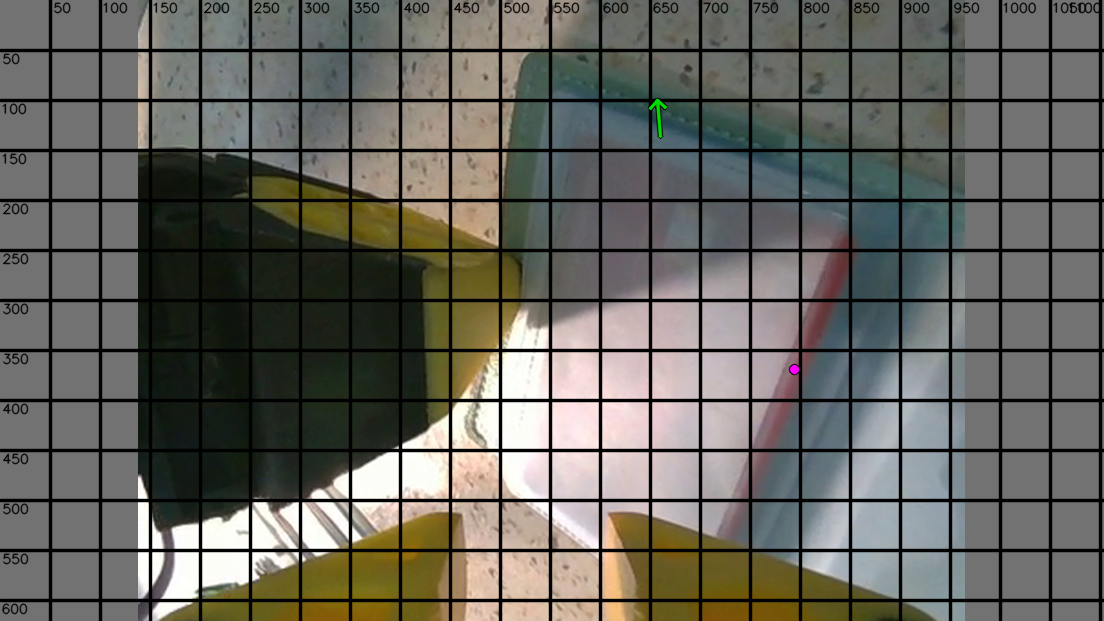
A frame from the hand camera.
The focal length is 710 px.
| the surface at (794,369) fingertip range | 54 millimetres |
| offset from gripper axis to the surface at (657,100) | right: 24 millimetres / up: 43 millimetres |
